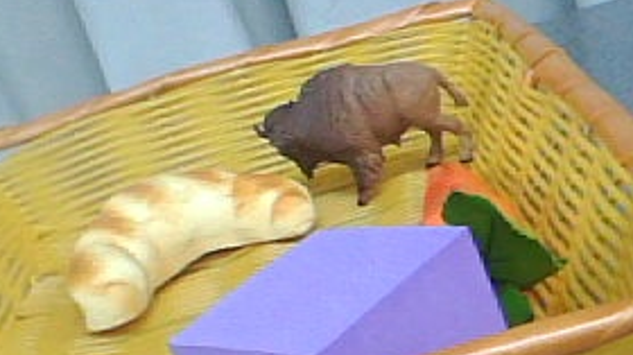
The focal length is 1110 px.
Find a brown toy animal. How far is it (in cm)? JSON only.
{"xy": [351, 111], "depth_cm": 48.4}
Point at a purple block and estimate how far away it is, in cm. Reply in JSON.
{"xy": [360, 299], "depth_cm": 25.7}
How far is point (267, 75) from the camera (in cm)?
56.6
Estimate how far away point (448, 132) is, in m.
0.504
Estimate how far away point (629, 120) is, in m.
0.317
